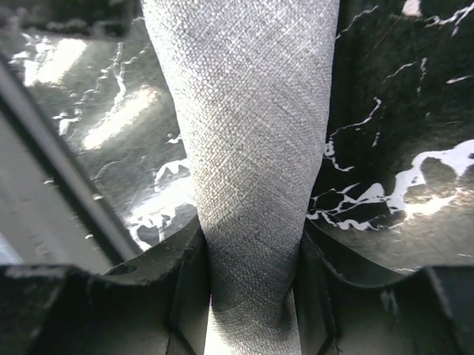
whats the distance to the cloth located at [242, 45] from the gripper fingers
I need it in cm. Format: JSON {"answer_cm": 8.6}
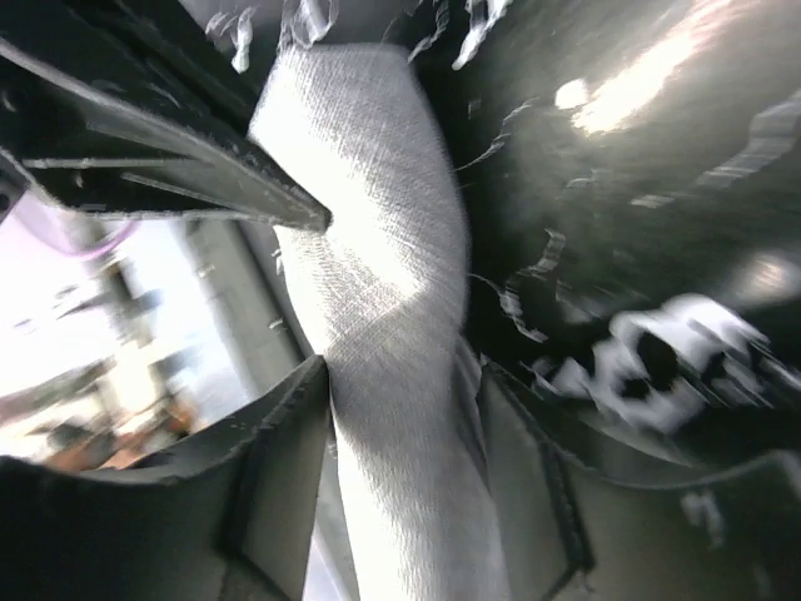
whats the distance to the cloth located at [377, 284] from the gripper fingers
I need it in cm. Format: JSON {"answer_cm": 2.9}
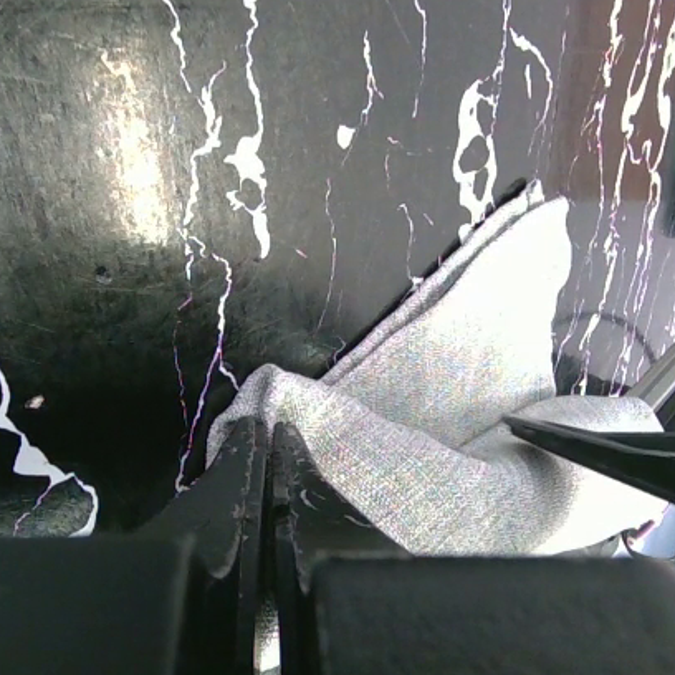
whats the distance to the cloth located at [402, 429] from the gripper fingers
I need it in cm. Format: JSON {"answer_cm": 3.7}
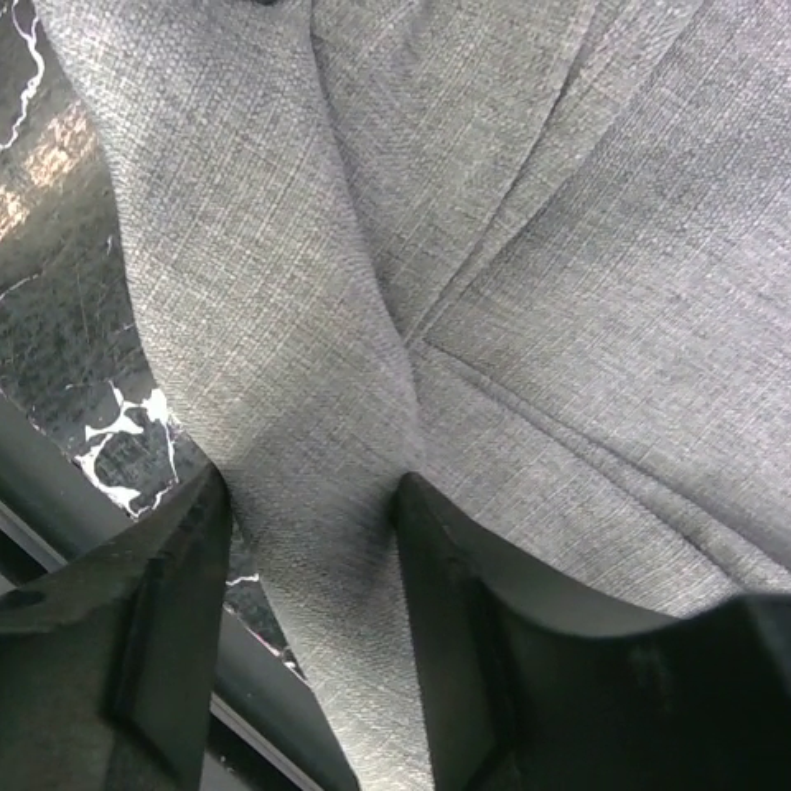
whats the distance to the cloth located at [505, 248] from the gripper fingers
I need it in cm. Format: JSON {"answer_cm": 6.9}
